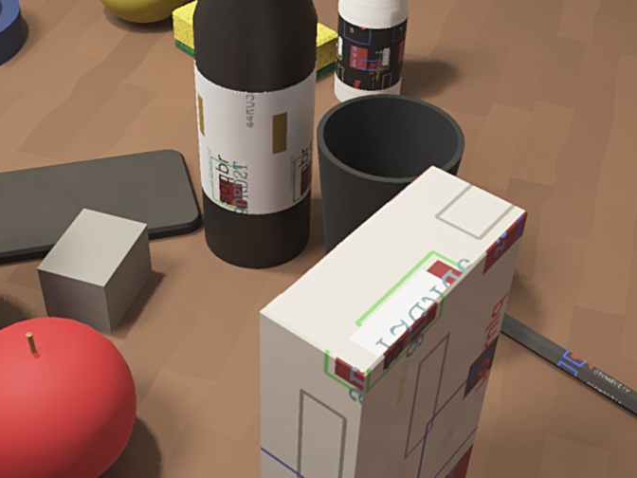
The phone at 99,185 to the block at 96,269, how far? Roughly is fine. Measured point to point, the phone at 99,185 and the block at 96,269 are 10cm apart.
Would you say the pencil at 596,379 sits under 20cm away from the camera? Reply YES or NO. NO.
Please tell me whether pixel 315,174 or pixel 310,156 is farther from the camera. Of pixel 315,174 and pixel 310,156, the more distant from the viewpoint is pixel 315,174.
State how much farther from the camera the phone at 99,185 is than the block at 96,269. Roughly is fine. How much farther the phone at 99,185 is than the block at 96,269 from the camera: 9cm.
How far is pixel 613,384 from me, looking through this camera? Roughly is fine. Pixel 613,384 sits 47cm from the camera.
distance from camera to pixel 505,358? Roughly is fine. Along the camera's viewing axis, pixel 505,358 is 49cm out.
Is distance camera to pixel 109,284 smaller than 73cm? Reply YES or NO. YES.
